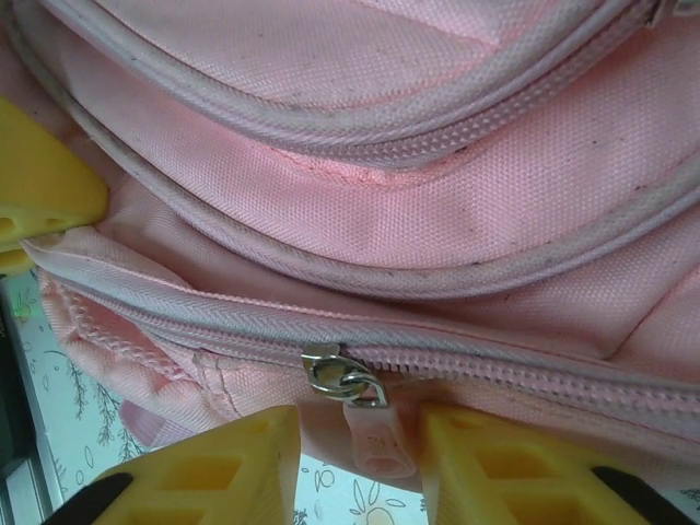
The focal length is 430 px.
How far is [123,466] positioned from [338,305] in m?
0.046

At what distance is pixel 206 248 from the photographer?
0.104 meters

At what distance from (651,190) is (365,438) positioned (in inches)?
2.66

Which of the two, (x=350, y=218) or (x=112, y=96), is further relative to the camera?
(x=112, y=96)

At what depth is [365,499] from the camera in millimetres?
153

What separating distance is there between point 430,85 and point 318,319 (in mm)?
46

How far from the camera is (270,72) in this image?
0.077 meters

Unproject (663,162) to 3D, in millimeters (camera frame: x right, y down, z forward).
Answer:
(48, -15, 65)

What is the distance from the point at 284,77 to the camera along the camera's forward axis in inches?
3.01

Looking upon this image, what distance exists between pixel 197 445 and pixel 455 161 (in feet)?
0.220

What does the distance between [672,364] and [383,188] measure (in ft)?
0.194

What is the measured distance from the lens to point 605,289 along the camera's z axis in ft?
0.244

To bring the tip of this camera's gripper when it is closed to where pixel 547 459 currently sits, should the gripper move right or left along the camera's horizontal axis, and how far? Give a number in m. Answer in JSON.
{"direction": "right", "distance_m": 0.029}

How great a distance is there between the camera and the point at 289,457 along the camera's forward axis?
0.257ft

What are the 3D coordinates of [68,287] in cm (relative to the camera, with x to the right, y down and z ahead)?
(-7.9, 0.7, 11.7)

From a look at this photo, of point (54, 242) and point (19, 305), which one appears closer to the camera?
point (54, 242)

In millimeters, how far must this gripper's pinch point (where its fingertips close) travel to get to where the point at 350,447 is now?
7

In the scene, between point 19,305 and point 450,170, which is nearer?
point 450,170

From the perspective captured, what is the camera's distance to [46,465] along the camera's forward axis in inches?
8.98

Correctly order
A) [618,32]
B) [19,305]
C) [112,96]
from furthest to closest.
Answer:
[19,305], [112,96], [618,32]

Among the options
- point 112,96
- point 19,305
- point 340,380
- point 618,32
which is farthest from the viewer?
point 19,305

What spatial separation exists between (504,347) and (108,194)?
12.5 centimetres

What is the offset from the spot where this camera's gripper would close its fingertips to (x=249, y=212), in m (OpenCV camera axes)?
(-0.024, -0.046, 0.000)

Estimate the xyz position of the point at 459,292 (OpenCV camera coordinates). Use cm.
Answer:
(2.0, 0.6, 7.9)

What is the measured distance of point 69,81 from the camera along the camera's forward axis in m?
0.128

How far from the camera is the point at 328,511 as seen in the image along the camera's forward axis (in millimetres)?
157

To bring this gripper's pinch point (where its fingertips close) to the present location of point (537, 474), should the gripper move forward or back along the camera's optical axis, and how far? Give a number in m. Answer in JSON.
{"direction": "back", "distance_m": 0.027}
